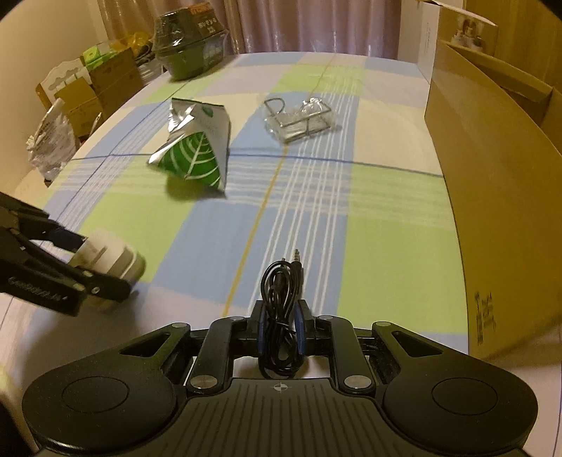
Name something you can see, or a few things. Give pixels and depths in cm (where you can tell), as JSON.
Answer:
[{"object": "bagged wire rack", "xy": [300, 117]}, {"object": "coiled black audio cable", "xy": [282, 299]}, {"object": "brown cardboard box", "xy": [492, 196], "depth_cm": 13.5}, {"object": "dark green bowl package", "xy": [189, 46], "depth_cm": 41.4}, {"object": "white carton", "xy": [456, 38]}]

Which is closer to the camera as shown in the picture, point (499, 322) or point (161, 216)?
point (499, 322)

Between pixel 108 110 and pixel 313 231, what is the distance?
122.4 cm

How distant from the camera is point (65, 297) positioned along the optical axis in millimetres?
107

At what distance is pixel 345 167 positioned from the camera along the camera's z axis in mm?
260

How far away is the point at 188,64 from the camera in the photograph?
456 mm

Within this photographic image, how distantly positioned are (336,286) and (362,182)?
11.5 centimetres

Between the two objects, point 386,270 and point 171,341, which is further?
point 386,270

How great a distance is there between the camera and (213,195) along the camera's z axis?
254 millimetres

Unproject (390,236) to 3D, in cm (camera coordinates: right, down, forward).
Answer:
(9.1, -0.6, 20.5)

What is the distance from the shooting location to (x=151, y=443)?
3.5 centimetres

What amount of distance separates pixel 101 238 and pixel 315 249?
7.26 inches

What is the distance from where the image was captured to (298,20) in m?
1.055

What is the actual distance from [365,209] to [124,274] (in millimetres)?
214

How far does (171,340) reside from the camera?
0.251ft

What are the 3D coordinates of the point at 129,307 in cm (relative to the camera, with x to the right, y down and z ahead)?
(-12.4, 5.2, 18.6)

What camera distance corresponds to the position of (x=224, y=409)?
48 mm

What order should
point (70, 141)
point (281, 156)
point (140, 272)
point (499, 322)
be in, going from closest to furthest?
point (499, 322) → point (140, 272) → point (281, 156) → point (70, 141)
